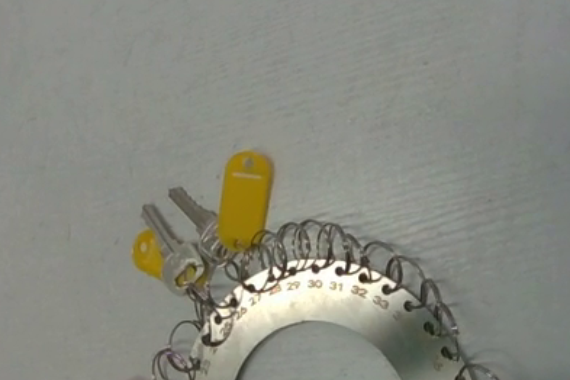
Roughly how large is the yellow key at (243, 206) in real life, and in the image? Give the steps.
Actual span ≈ 4.7 cm
Edge pixels: (237, 250), (252, 153)
Apparent span = √((252 − 237)² + (250 − 153)²) = 98 px
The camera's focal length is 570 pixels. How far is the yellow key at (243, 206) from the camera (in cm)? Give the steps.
Distance = focal length × actual span ÷ apparent span = 570 × 4.7 ÷ 98 = 27.3 cm
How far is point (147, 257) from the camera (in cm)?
29.1
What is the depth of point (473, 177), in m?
0.230
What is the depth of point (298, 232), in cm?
25.7
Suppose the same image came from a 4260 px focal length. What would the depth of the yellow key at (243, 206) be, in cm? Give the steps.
Distance = focal length × actual span ÷ apparent span = 4260 × 4.7 ÷ 98 = 204.3 cm
